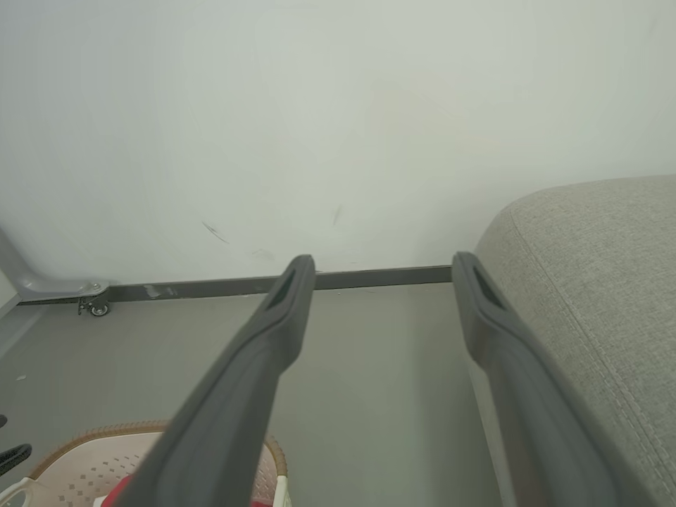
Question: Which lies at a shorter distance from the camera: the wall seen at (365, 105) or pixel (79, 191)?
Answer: wall seen at (365, 105)

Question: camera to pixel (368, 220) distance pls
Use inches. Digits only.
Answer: 28.0

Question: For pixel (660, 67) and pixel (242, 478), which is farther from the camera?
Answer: pixel (660, 67)

